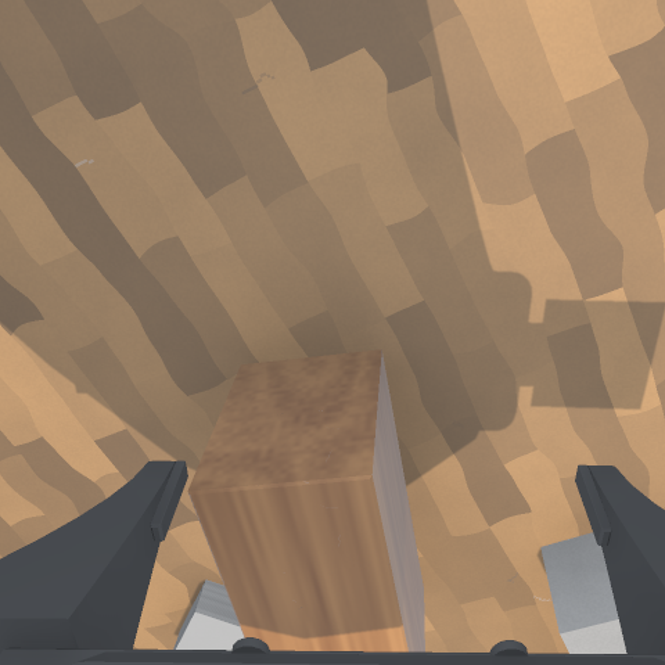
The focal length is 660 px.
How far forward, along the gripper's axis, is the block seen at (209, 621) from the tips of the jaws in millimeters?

~38 millimeters

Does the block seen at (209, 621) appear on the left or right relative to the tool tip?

Left

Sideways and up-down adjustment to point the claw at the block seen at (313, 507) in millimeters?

15 millimeters to the left; 9 millimeters down

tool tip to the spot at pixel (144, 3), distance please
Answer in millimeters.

~113 millimeters

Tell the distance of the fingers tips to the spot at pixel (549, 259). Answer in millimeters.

~71 millimeters

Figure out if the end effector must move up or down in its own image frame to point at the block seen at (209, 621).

Down

